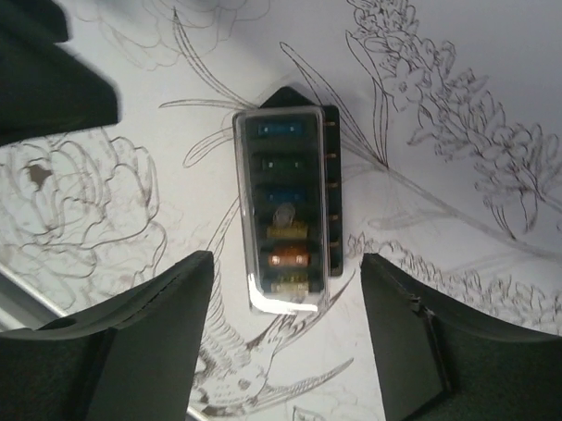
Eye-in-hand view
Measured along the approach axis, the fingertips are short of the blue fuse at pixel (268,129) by 0.049 metres.
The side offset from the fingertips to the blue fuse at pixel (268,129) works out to 0.005 metres left.
